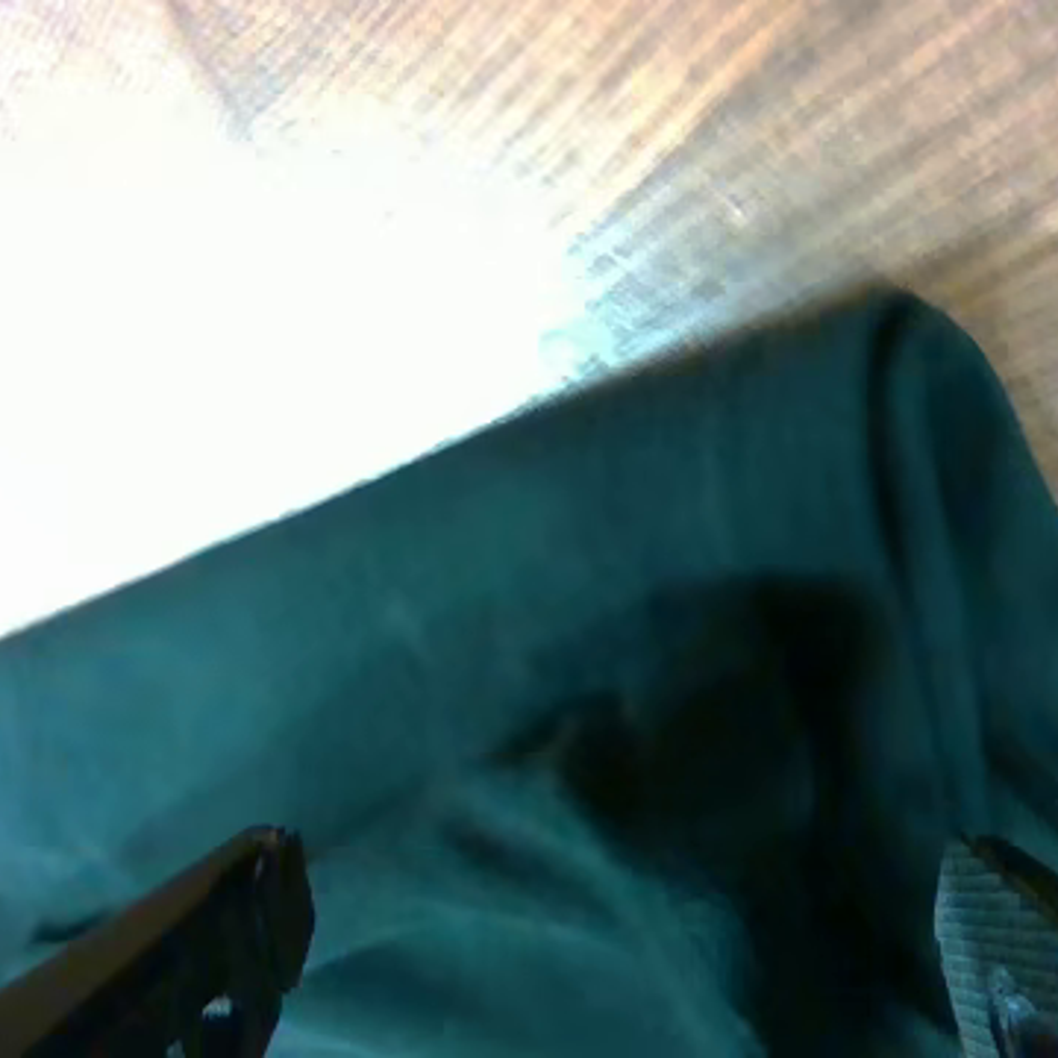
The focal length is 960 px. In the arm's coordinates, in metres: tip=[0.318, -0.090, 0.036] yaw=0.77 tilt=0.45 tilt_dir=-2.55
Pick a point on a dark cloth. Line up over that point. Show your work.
Dark cloth: at (627, 680)
Going straight down, the gripper lands at: (763, 678)
Offset right in the image: about -0.020 m
Offset up in the image: about -0.005 m
Image right, in the arm's axes = (cos(yaw), sin(yaw)) = (cos(0.77), sin(0.77)) = (0.718, 0.696)
Image up, in the arm's axes = (-sin(yaw), cos(yaw)) = (-0.696, 0.718)
Move = offset right * image right + offset up * image up = -0.020 * (0.718, 0.696) + (-0.005) * (-0.696, 0.718) = (-0.011, -0.018) m
New position = tip + move = (0.318, -0.090) + (-0.011, -0.018) = (0.307, -0.108) m
Length of the move = sqrt((-0.011)^2 + (-0.018)^2) = 0.021 m
Lined up already (within 0.02 m)? 0.021 >= 0.02, so no
